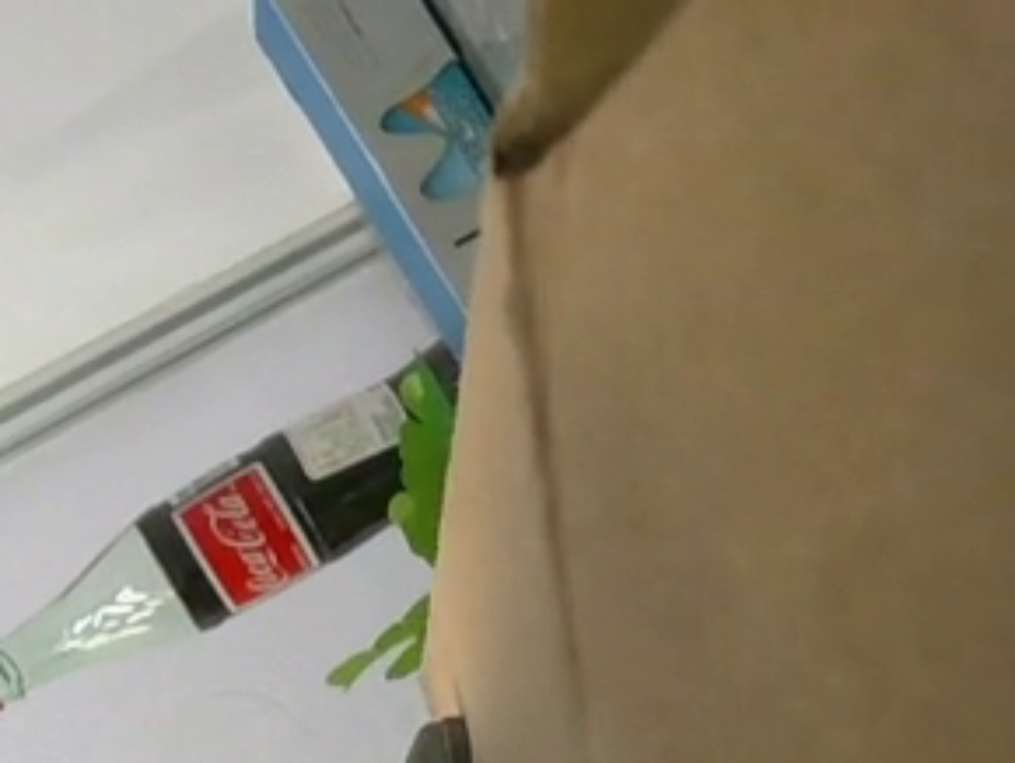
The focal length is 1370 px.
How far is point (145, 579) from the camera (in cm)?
59.4
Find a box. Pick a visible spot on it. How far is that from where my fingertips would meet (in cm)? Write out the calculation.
Where the fingertips would meet: at (487, 758), depth ~ 14.9 cm
Box: at (355, 43), depth ~ 45.5 cm
Forward = object depth - fingertip depth = 45.5 - 14.9 = 30.6 cm
Right of the fingertips ~ -4.9 cm
Down from the fingertips ~ -20.0 cm
Straight-line distance = sqrt(forward**2 + right**2 + down**2) = sqrt(30.6**2 + (-4.9)**2 + (-20.0)**2) = 36.9 cm
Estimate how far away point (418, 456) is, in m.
0.46
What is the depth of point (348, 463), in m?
0.60
